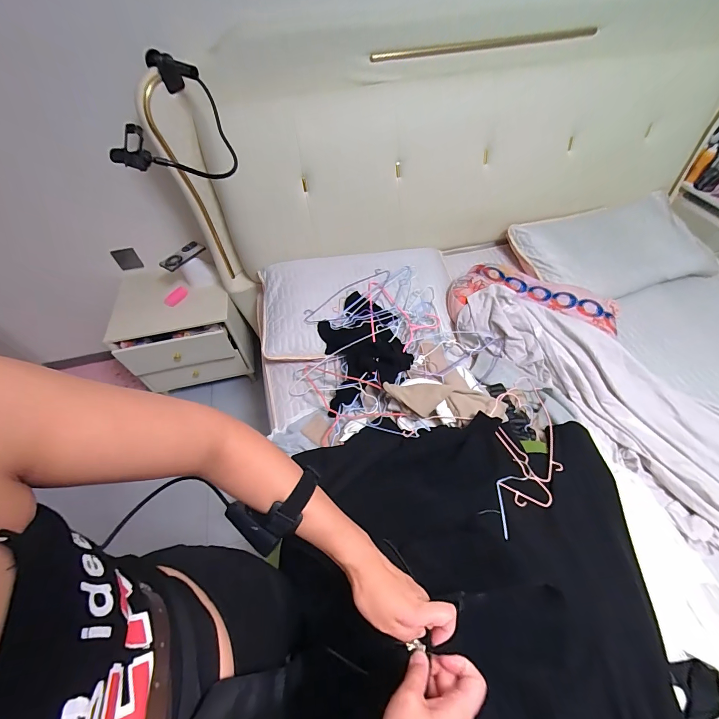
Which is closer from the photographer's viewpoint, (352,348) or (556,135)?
(352,348)

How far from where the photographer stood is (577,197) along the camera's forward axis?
127.9cm

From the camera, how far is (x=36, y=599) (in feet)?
0.579

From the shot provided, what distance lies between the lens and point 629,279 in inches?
48.48

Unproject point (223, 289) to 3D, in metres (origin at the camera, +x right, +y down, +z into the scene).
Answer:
(-0.536, -0.275, 1.346)

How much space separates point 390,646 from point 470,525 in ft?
0.775

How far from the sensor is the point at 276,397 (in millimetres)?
1080

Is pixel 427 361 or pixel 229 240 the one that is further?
pixel 229 240

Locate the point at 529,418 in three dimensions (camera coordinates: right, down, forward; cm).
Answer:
(46.1, 16.1, 92.9)

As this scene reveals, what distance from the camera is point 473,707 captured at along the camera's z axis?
319mm

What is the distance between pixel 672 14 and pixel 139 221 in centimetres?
190.1

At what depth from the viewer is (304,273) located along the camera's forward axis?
1.219m

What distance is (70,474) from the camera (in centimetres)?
21.3

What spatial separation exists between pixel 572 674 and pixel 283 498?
1.810 ft

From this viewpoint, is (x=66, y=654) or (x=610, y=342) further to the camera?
(x=610, y=342)

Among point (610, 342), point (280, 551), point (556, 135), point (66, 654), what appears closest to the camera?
point (66, 654)

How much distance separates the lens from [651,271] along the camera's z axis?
1.211 metres

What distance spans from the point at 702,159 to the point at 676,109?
18.33 inches

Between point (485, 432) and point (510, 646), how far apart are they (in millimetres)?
404

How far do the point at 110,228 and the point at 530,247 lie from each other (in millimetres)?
1576

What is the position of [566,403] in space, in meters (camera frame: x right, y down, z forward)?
(0.598, 0.126, 0.984)

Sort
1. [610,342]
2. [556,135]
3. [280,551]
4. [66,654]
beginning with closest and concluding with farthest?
[66,654]
[280,551]
[610,342]
[556,135]

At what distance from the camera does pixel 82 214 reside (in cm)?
125.0
